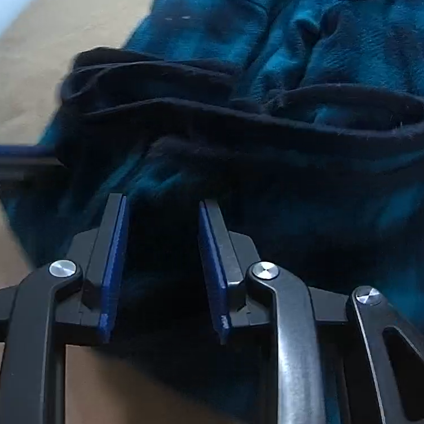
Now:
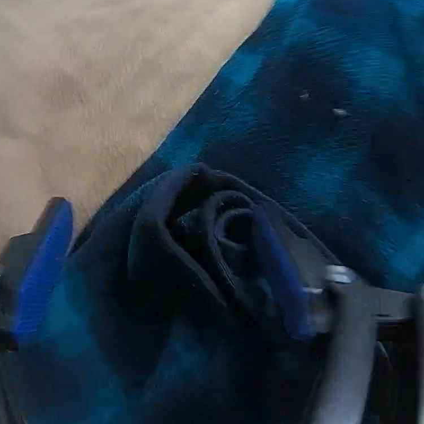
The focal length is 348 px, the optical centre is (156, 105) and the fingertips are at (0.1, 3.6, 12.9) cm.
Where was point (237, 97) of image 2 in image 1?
[140, 35]
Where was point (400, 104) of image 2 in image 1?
[215, 2]
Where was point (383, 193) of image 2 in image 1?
[215, 40]
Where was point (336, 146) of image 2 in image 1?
[189, 33]
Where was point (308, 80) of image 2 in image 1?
[171, 13]
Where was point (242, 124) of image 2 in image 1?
[144, 43]
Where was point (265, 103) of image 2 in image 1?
[153, 30]
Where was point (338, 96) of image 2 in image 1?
[184, 12]
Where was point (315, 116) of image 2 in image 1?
[176, 25]
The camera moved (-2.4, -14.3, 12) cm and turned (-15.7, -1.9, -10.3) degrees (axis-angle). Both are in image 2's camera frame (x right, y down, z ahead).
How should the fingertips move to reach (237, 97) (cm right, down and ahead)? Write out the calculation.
In image 1: (140, 35)
Lens distortion: small
Corrected for the turn = (140, 35) rotated by (15.7, 1.9, 10.3) degrees = (174, -73)
Disparity in y = -73 - 97 = -170 px
Pixels from centre = -73 - 105 = -178 px
Depth = (focal length · move down - pixels from centre · move ahead) / disparity = (348 · (-14.3) - (-178) · 12) / (-170) = (-4976.4 - (-2136)) / (-170) = -2840.4 / (-170) = 16.7 cm
Right of the camera = (x - centre x) · depth / focal length = (237 - 156) · 16.7 / 348 = 3.9 cm
Down from the camera = (y - centre y) · depth / focal length = (97 - 105) · 16.7 / 348 = -0.4 cm
From the fingertips = (right, down, depth) - fingertips = (3.9, -0.4, 16.7) - (0.1, 3.6, 12.9) = (3.8, -4.0, 3.8) cm
Between the fingers? no
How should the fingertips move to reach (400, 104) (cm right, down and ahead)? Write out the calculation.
In image 1: (215, 2)
Lens distortion: significant, but it mostly cancels in the depth
Corrected for the turn = (215, 2) rotated by (15.7, 1.9, 10.3) degrees = (265, -99)
Disparity in y = -99 - 104 = -203 px
Pixels from centre = -99 - 105 = -204 px
Depth = (focal length · move down - pixels from centre · move ahead) / disparity = (348 · (-14.3) - (-204) · 12) / (-203) = (-4976.4 - (-2448)) / (-203) = -2528.4 / (-203) = 12.5 cm
Right of the camera ≈ 10.7 cm
Down from the camera ≈ 0.0 cm
From the fingertips = (right, down, depth) - fingertips = (10.7, 0.0, 12.5) - (0.1, 3.6, 12.9) = (10.6, -3.6, -0.4) cm
Between the fingers? no
